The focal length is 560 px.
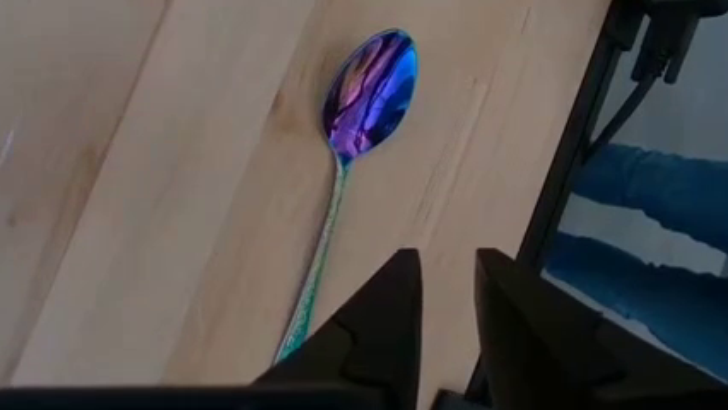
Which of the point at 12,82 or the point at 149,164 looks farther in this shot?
the point at 149,164

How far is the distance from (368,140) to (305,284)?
0.066 m

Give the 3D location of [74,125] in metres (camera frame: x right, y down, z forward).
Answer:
(-0.095, -0.026, 0.186)

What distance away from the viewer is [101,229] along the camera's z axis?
0.197 metres

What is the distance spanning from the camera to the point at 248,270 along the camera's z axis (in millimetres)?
224

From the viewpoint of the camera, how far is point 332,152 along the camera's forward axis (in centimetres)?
23.0

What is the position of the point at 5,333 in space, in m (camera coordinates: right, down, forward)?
(-0.117, 0.042, 0.190)

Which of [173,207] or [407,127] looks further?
[407,127]

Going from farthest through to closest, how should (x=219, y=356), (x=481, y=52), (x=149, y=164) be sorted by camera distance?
(x=481, y=52), (x=219, y=356), (x=149, y=164)

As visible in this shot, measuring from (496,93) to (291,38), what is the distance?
0.106m

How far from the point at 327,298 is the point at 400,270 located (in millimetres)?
154

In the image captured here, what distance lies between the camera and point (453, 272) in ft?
0.897

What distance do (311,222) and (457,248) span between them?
79mm

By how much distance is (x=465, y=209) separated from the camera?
26.9cm

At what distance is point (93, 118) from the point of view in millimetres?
189

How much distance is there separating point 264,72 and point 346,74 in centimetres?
3.1

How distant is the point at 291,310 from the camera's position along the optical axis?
23.6cm

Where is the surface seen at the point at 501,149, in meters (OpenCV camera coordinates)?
(0.069, -0.028, 0.272)

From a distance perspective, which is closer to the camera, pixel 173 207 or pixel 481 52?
pixel 173 207

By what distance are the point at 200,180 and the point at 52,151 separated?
48 mm

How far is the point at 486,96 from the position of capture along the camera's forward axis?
261 millimetres

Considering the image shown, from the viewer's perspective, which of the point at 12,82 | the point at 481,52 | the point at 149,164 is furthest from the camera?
the point at 481,52

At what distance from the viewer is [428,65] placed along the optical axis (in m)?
0.243
